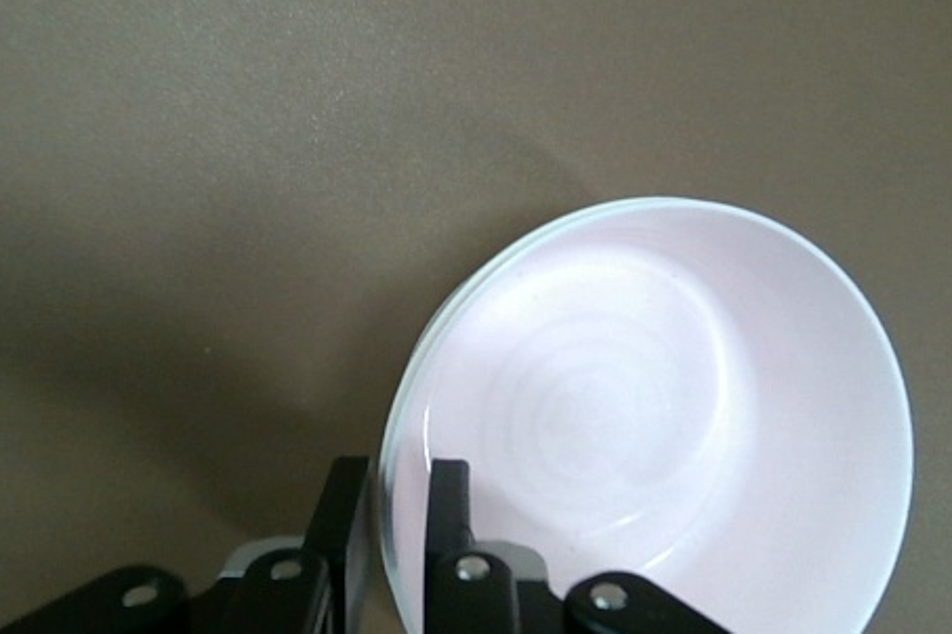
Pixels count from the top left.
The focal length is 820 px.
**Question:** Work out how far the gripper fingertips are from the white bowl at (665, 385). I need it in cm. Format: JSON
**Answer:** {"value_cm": 7.7}

